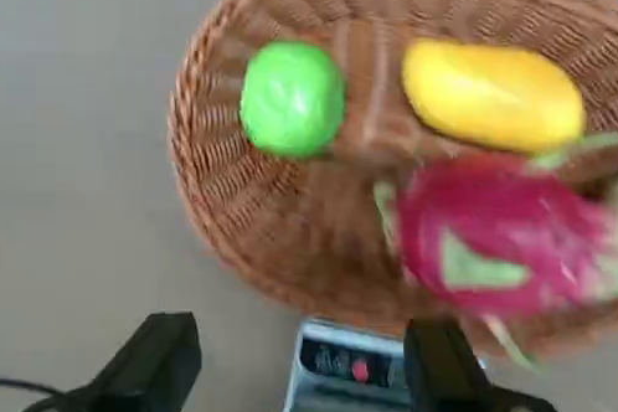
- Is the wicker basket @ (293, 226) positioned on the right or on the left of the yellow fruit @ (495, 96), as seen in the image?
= left
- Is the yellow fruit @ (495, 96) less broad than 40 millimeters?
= no
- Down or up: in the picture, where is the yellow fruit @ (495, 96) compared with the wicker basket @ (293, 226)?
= up
